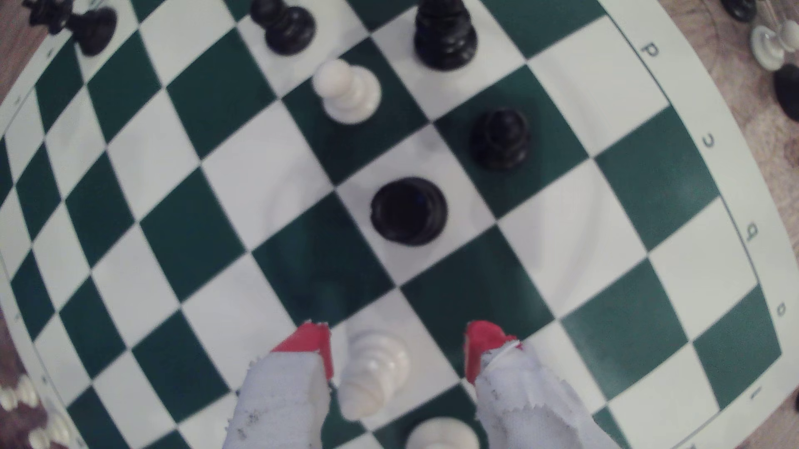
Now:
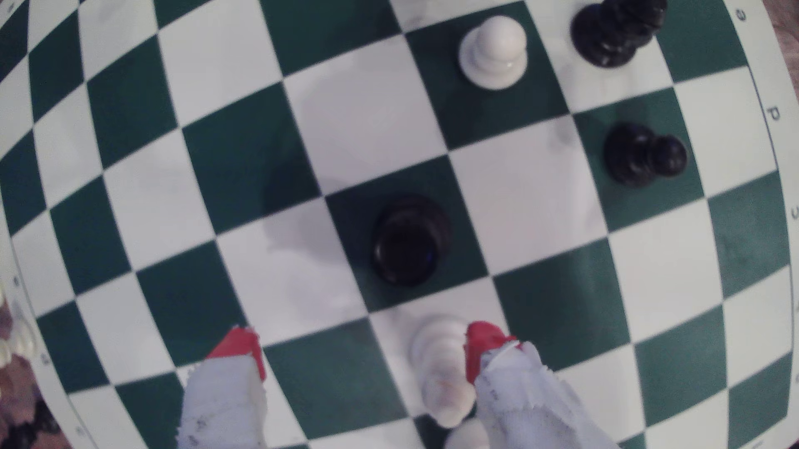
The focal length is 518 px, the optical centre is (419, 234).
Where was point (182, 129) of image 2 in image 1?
[139, 222]
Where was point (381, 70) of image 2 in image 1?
[268, 137]
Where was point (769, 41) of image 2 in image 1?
out of view
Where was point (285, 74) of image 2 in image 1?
[201, 158]
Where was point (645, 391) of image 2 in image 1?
[591, 361]
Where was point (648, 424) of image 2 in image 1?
[608, 398]
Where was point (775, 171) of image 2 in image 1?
[669, 107]
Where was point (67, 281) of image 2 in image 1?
[83, 369]
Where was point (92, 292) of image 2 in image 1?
[103, 374]
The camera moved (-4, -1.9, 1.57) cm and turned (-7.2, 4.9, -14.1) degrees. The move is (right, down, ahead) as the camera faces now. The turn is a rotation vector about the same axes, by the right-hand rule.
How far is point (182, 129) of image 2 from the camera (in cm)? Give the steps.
Same point in image 1: (139, 222)
Lens distortion: too large to triangulate
Depth by eye ≈ 13.7 cm
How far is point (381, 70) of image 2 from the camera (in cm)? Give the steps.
Same point in image 1: (268, 137)
Lens distortion: too large to triangulate
Depth by eye ≈ 13.2 cm
